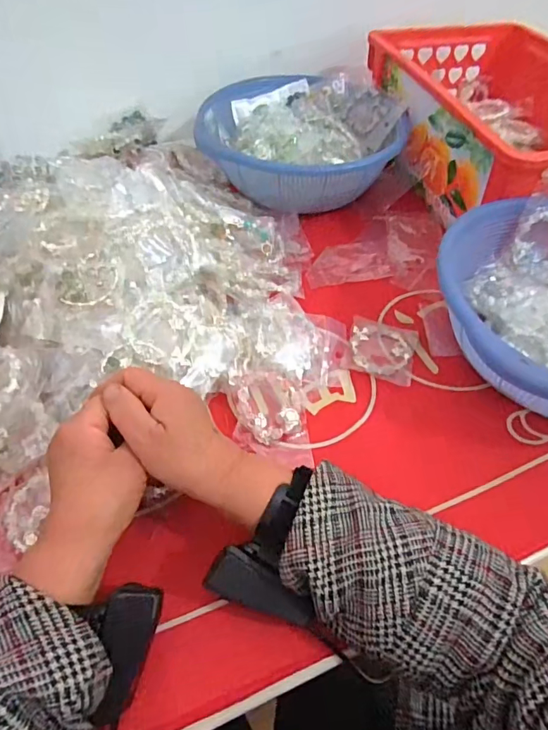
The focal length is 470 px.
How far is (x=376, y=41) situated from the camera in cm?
62.4

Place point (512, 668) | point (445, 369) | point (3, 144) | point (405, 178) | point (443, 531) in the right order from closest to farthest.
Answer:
point (512, 668) < point (443, 531) < point (445, 369) < point (405, 178) < point (3, 144)

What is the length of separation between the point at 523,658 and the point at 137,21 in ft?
2.985

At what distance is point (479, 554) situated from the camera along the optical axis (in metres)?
0.294

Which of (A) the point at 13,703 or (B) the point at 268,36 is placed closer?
(A) the point at 13,703

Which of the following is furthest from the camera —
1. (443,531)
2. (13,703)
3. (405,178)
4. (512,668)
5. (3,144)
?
(3,144)

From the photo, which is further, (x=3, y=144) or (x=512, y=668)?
(x=3, y=144)

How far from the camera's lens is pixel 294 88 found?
66.0cm

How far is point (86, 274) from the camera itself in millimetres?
417

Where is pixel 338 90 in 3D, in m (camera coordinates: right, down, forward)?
(0.088, -0.374, 0.646)

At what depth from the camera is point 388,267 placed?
1.803 ft

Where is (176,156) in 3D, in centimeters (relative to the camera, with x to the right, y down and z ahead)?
(-13.1, -28.0, 63.6)

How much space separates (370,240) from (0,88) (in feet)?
2.004

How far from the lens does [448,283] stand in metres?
0.404

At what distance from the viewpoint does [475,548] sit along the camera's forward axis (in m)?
0.298

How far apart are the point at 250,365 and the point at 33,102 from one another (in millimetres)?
627

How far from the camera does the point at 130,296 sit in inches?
16.73

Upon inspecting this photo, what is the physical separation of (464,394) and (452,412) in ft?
0.068

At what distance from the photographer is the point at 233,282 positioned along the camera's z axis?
48.6cm

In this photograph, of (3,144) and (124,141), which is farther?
(3,144)

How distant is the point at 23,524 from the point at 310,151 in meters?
0.481

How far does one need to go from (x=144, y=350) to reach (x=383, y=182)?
40.8 centimetres

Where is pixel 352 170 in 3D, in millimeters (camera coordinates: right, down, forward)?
(93, -230, 560)
